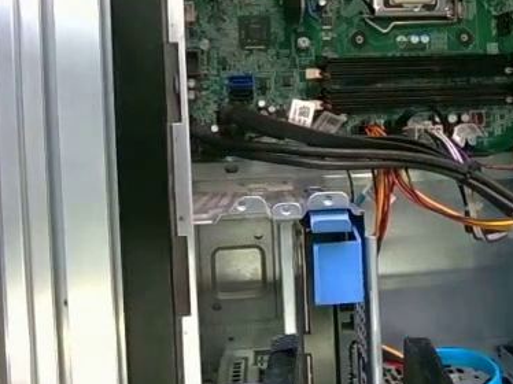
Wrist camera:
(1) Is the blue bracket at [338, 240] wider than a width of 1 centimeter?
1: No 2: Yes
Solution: 2
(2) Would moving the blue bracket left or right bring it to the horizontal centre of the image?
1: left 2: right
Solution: 1
